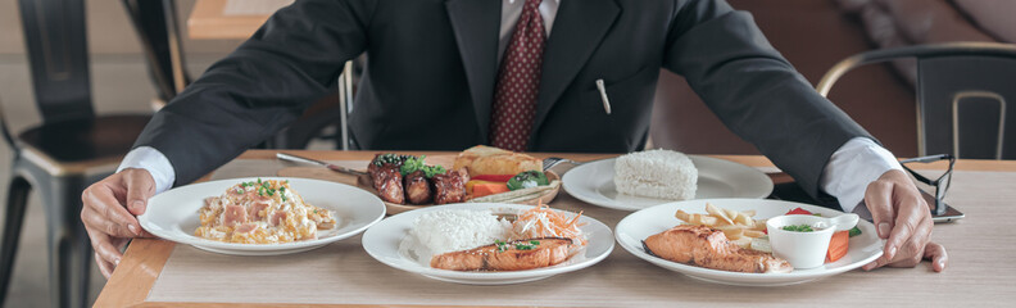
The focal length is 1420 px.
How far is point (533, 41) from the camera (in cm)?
207.8
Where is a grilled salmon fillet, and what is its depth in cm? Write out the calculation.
Position in the image: (711, 250)
Edge pixels: (647, 238), (793, 268)
Apparent span = sqrt((793 - 647)^2 + (268 - 238)^2) = 149 px
Actual span: about 14.4 cm
Distance = focal length * actual span / apparent span = 1420 * 14.4 / 149 = 137.2 cm
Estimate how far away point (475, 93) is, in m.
2.071
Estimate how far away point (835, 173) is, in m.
1.615
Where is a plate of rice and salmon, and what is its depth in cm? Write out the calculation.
Position in the image: (489, 241)
Edge pixels: (363, 241), (612, 241)
Apparent span = 612 - 363 = 249 px
Actual span: about 24.8 cm
Distance = focal length * actual span / apparent span = 1420 * 24.8 / 249 = 141.4 cm
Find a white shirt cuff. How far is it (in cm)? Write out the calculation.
Position in the image: (856, 171)
Edge pixels: (829, 194), (884, 148)
Apparent span = sqrt((884 - 829)^2 + (194 - 148)^2) = 72 px
Actual span: about 8.0 cm
Distance = focal length * actual span / apparent span = 1420 * 8.0 / 72 = 157.8 cm
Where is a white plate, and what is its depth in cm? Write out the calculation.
Position in the image: (763, 209)
Edge pixels: (617, 230), (881, 253)
Apparent span = sqrt((881 - 617)^2 + (253 - 230)^2) = 265 px
Actual span: about 27.1 cm
Distance = focal length * actual span / apparent span = 1420 * 27.1 / 265 = 145.2 cm
